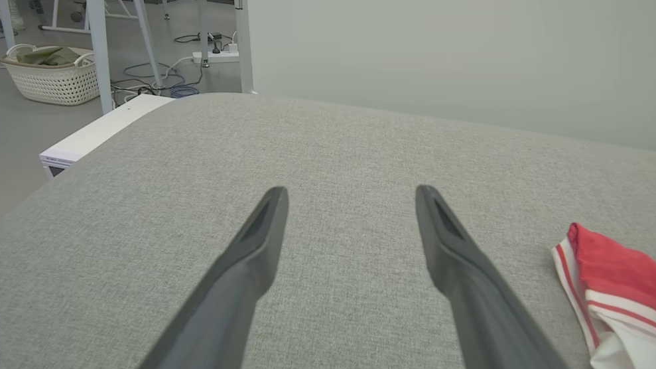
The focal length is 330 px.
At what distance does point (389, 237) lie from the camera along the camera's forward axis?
0.262 meters

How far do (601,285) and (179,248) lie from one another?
301mm

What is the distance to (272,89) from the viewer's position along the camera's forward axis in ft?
2.515

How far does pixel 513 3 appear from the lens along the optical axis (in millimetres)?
545

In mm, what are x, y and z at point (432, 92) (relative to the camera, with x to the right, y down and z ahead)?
(223, -197, 679)

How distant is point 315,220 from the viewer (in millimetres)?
272

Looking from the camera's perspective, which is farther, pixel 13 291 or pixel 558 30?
pixel 558 30

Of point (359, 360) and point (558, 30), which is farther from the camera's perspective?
point (558, 30)

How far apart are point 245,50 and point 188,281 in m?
0.623

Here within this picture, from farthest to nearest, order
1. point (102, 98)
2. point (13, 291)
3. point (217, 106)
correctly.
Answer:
point (102, 98), point (217, 106), point (13, 291)

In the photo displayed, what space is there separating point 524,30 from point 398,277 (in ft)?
1.886

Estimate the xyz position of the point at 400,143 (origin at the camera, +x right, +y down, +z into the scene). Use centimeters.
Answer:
(8.6, -4.9, 38.0)

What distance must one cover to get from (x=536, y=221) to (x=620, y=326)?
0.104 meters

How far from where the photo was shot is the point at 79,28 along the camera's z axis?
176.3cm

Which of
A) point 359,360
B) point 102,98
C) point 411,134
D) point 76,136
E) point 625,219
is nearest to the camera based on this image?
point 359,360

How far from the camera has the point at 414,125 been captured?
431 millimetres

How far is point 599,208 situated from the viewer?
0.302 meters

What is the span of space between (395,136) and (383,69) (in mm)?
338

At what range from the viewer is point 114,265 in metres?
0.234

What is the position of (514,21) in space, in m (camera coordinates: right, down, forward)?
(0.340, -0.298, 0.562)

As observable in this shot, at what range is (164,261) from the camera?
0.238 m

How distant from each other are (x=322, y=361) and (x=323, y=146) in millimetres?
228

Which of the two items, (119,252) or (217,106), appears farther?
(217,106)
